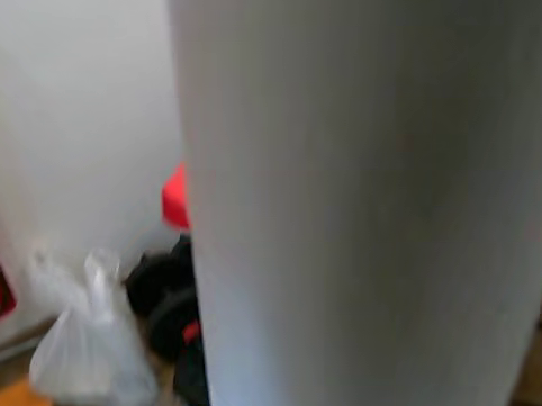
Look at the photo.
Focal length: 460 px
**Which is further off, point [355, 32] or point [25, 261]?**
point [25, 261]

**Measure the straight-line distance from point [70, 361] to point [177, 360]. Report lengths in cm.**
21.6

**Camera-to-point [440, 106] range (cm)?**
3.1

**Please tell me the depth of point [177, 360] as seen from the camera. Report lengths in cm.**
95.6

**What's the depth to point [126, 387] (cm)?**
88.4

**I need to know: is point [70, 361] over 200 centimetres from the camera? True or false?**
false

